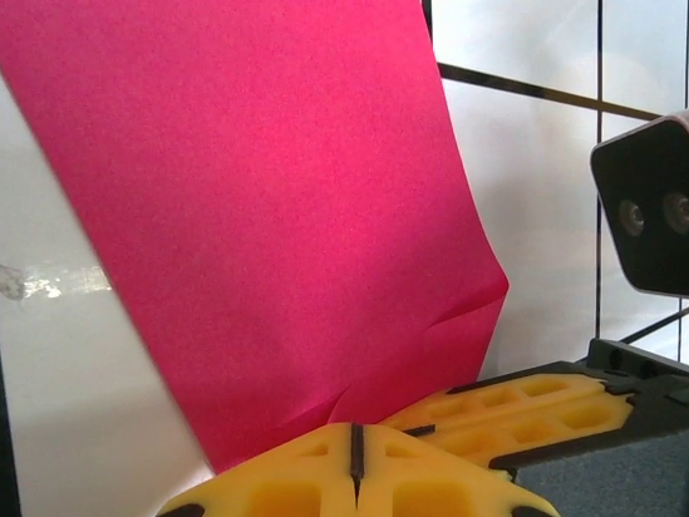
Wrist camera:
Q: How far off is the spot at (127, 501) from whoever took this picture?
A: 0.086 m
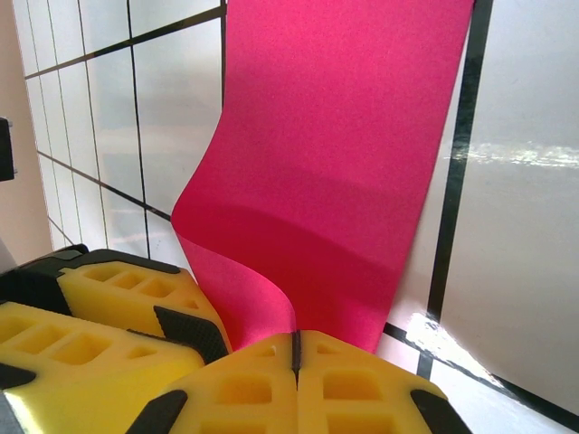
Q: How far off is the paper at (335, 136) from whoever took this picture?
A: 0.109 m
